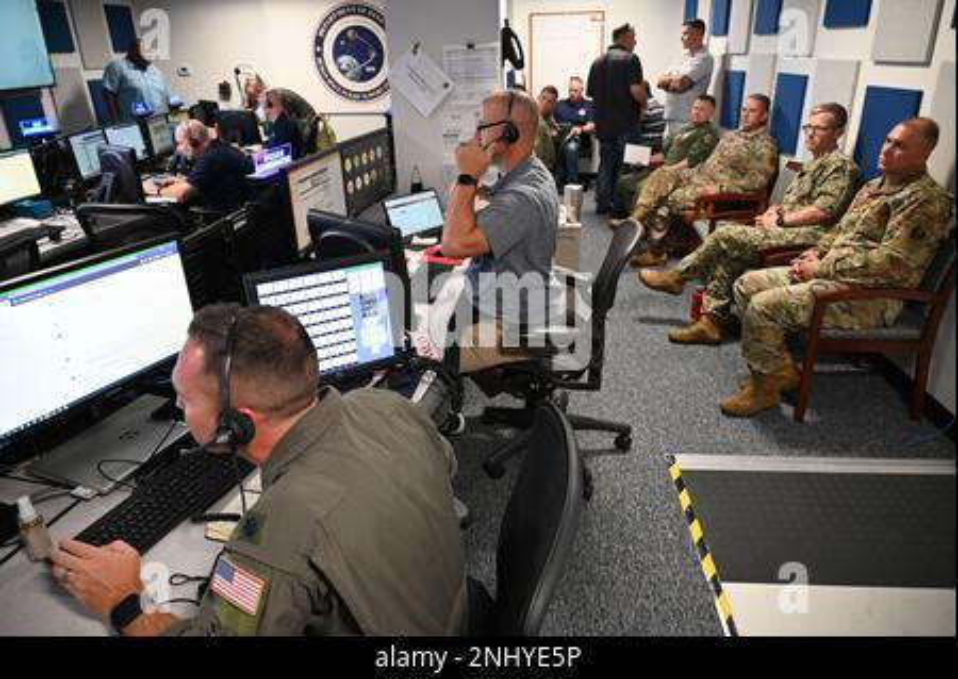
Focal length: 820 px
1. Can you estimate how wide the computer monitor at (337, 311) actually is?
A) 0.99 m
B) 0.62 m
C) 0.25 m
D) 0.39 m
D) 0.39 m
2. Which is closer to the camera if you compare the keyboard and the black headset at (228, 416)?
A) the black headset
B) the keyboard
A) the black headset
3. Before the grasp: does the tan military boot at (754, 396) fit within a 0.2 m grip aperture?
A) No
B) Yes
B) Yes
